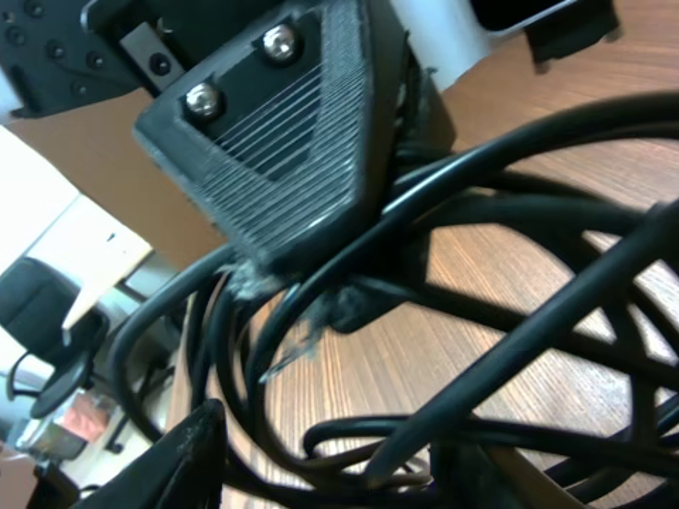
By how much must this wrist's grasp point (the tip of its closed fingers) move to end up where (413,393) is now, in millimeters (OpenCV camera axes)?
(59, 75, 264)

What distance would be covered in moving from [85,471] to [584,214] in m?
3.313

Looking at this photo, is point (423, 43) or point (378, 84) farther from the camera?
point (423, 43)

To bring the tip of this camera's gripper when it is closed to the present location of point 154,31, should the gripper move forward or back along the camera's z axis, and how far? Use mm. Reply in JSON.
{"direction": "forward", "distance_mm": 21}

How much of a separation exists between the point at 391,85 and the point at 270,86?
3.0cm

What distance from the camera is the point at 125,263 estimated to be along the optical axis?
2.105 metres

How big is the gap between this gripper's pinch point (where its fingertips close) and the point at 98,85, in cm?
15.6

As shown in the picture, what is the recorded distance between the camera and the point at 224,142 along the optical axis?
0.091m

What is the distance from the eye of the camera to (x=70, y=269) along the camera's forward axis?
2580 millimetres

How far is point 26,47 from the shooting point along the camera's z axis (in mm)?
166

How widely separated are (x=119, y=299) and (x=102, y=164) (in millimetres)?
2011

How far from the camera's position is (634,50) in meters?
0.445

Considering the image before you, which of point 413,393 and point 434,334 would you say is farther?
point 434,334

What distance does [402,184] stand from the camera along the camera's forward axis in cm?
6.3

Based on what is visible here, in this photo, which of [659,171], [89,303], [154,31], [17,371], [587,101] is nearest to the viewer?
[154,31]

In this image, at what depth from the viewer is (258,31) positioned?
0.097 m

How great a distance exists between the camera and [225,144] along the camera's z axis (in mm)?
89

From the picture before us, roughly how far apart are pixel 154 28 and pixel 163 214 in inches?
28.62

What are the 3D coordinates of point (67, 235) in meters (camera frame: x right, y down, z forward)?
(-1.515, -0.106, 2.525)

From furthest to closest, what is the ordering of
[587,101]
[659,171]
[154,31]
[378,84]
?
[587,101]
[659,171]
[154,31]
[378,84]

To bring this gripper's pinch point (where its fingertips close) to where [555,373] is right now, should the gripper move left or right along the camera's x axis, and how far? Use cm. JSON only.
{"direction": "right", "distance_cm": 13.8}

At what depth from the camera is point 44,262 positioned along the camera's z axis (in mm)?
2529

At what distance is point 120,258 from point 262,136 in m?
2.329

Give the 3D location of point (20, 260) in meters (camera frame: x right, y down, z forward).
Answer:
(-1.703, 0.034, 2.417)

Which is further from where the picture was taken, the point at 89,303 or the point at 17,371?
the point at 17,371

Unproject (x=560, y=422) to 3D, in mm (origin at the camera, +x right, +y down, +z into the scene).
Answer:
(131, 100, 272)

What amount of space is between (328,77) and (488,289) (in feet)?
1.078
